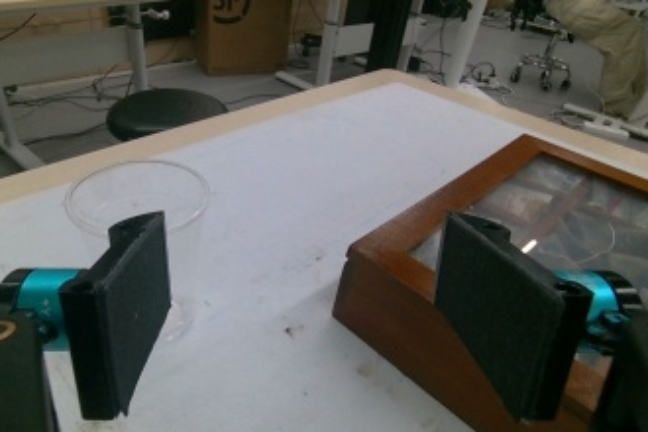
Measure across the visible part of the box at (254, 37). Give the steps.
True size ≈ 56.3 cm
Edges: (195, 37), (287, 37)
Size in pixels = 287 − 195 = 92 px
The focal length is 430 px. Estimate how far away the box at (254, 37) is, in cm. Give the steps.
Depth = focal length × true size ÷ size in pixels = 430 × 56.3 ÷ 92 = 263.1 cm
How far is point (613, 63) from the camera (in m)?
2.41
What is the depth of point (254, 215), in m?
0.37
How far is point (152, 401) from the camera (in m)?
0.23
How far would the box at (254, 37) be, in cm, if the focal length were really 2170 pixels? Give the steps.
Depth = focal length × true size ÷ size in pixels = 2170 × 56.3 ÷ 92 = 1327.9 cm
